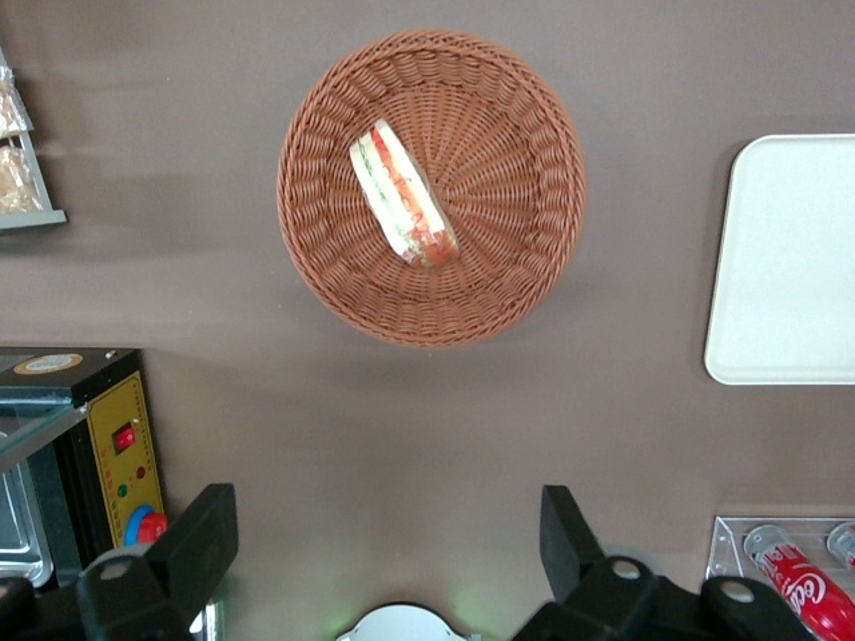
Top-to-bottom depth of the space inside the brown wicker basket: 4.3 cm
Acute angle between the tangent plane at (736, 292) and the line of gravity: 90 deg
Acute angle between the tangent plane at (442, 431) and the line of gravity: 90 deg
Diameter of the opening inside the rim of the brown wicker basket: 27.3 cm
